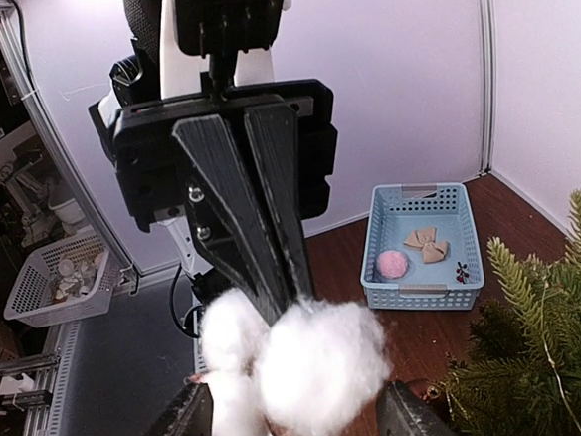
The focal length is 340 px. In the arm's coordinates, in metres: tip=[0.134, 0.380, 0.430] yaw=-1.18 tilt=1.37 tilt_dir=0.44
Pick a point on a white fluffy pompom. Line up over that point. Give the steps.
White fluffy pompom: pixel (322, 366)
Going straight down, the gripper lands at: (295, 400)
Offset right in the image ≈ 0.012 m
Offset up in the image ≈ 0.000 m
Image right, in the arm's axes = (cos(yaw), sin(yaw)) = (cos(-1.18), sin(-1.18)) = (0.381, -0.925)
Image up, in the arm's axes = (-sin(yaw), cos(yaw)) = (0.925, 0.381)
Move = offset right × image right + offset up × image up = 0.012 × (0.381, -0.925) + 0.000 × (0.925, 0.381) = (0.005, -0.011) m
Goal = tip + move = (0.134, 0.380) + (0.005, -0.011) = (0.139, 0.369) m
Length of the move = √(0.005² + (-0.011)²) = 0.012 m
Lined up already (within 0.02 m)? 0.012 < 0.02, so yes
